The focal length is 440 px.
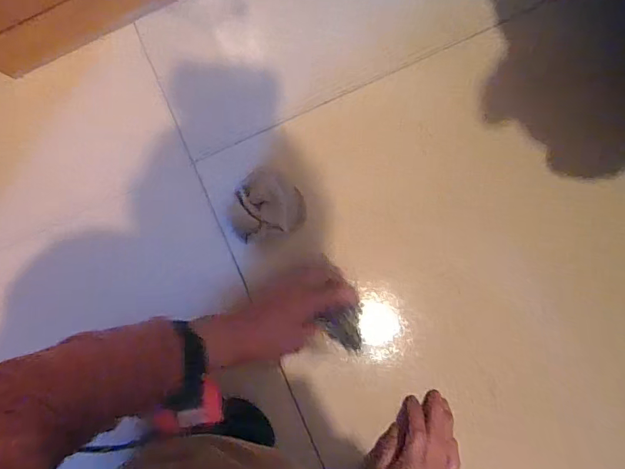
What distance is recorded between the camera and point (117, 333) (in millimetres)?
383

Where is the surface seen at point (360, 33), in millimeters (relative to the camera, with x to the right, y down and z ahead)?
(65, -277, 603)

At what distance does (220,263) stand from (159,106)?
8.90 inches

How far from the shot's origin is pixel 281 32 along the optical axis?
58.5 cm

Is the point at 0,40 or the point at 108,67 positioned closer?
the point at 0,40

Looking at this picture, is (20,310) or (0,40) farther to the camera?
(20,310)

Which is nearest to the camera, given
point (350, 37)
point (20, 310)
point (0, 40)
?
point (0, 40)

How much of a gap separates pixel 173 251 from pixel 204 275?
0.052 meters

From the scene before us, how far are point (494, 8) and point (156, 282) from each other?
1.844ft

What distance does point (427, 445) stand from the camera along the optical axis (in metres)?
0.545

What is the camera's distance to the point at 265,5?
566 mm

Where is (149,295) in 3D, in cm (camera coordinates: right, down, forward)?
(-21.1, 7.9, 55.4)

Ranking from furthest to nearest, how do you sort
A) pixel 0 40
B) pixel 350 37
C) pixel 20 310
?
pixel 350 37
pixel 20 310
pixel 0 40

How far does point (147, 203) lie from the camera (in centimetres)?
56.9

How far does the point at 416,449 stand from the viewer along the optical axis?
543 mm

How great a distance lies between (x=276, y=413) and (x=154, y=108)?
42.2 centimetres

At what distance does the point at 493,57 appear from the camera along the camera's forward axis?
579 millimetres

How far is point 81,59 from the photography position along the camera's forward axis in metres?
0.566

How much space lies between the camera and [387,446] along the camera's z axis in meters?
0.558

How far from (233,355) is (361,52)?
443mm

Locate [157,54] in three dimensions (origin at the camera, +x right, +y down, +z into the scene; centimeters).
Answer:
(-20.8, -24.1, 55.9)

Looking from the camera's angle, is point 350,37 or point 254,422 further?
point 350,37

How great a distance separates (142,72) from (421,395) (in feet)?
1.813
